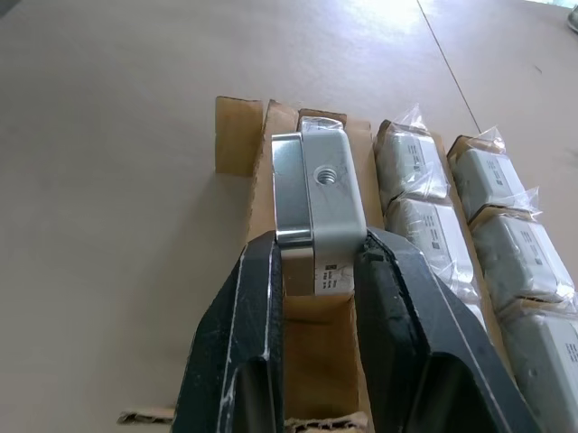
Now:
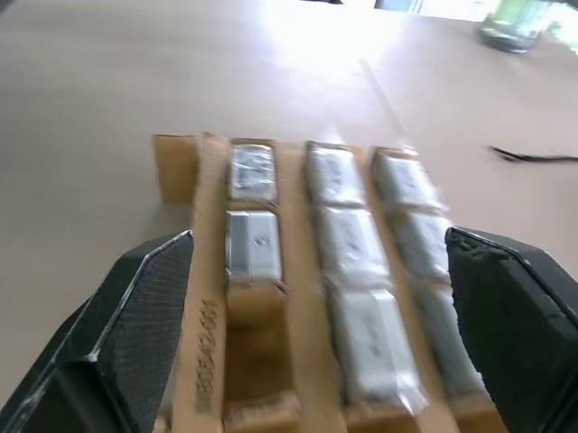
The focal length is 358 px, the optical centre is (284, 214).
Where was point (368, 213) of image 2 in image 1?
[451, 209]
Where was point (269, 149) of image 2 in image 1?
[340, 124]
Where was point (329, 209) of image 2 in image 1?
[408, 200]
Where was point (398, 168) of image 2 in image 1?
[485, 161]
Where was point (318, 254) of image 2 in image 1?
hidden
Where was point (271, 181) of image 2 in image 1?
hidden
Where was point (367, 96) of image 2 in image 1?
[439, 80]
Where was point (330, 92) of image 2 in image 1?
[400, 71]
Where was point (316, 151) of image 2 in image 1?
[395, 132]
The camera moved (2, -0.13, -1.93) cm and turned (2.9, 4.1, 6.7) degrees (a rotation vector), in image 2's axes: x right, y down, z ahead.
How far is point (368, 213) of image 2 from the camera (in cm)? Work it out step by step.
In image 1: (451, 209)
Lens distortion: small
With the camera's turn undone = (451, 209) rotated by (-2.9, -4.1, -6.7) degrees = (420, 210)
Parallax in x = 420 - 368 = 52 px
Pixels from centre = 420 - 284 = 136 px
Depth = (focal length * move right - pixels from centre * move ahead) / parallax = (358 * 2 - 136 * (-1.93)) / 52 = (716 - (-262.48)) / 52 = 978.48 / 52 = 18.8 cm
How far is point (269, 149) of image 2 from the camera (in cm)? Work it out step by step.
In image 1: (340, 124)
Lens distortion: small
With the camera's turn undone = (340, 124) rotated by (-2.9, -4.1, -6.7) degrees = (304, 139)
Parallax in x = 304 - 269 = 35 px
Pixels from centre = 304 - 284 = 20 px
Depth = (focal length * move right - pixels from centre * move ahead) / parallax = (358 * 2 - 20 * (-1.93)) / 35 = (716 - (-38.6)) / 35 = 754.6 / 35 = 21.6 cm
